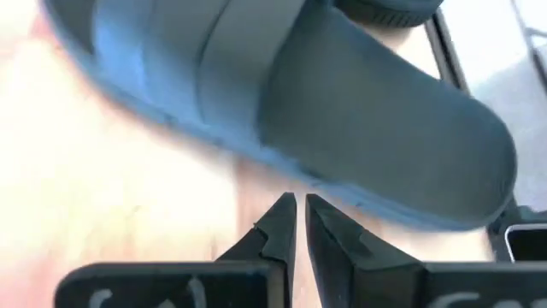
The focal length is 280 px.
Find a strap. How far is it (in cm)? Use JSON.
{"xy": [253, 28], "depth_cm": 8.6}
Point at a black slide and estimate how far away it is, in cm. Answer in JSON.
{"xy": [261, 74], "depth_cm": 8.8}
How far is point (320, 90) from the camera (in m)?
0.126
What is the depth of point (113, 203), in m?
0.113
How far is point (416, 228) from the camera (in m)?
0.143
